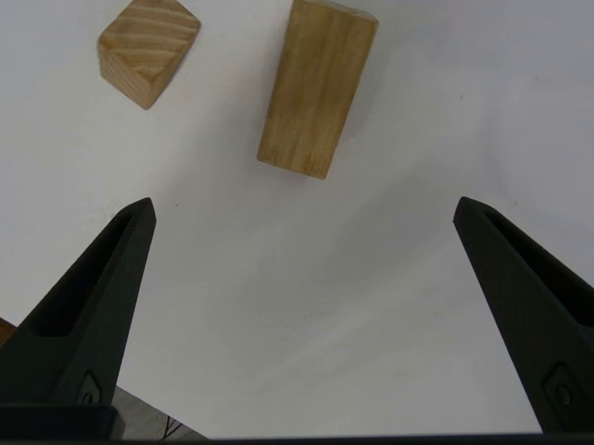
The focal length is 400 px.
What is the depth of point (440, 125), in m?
0.17
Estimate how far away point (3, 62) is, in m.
0.18
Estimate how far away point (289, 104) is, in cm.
14.7
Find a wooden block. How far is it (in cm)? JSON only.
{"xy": [331, 29], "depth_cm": 13.2}
